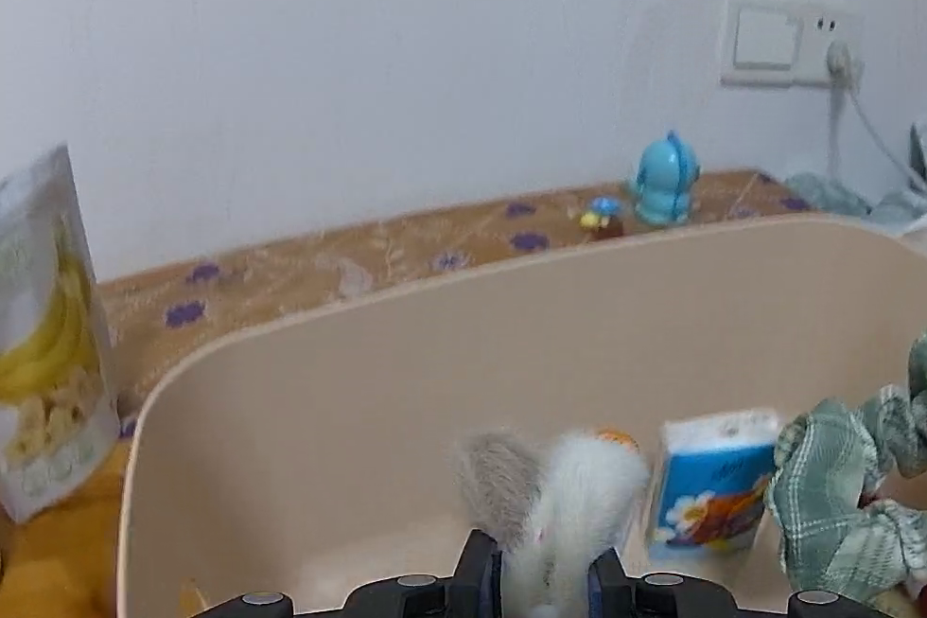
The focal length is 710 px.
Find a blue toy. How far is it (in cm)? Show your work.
Position in the image: (664, 179)
Edge pixels: (633, 173), (694, 186)
Apparent size = √((694 - 633)² + (186 - 173)²) = 62 px
Actual size ≈ 4.7 cm
Depth = focal length · actual size / apparent size = 710 · 4.7 / 62 = 53.8 cm
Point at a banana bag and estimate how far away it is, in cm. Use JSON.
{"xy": [14, 335], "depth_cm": 25.8}
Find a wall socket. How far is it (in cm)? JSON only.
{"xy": [790, 37], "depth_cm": 57.8}
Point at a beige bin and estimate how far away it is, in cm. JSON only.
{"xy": [317, 363], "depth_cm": 22.4}
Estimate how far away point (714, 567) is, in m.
0.282
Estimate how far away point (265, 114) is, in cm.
45.6
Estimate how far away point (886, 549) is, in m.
0.185
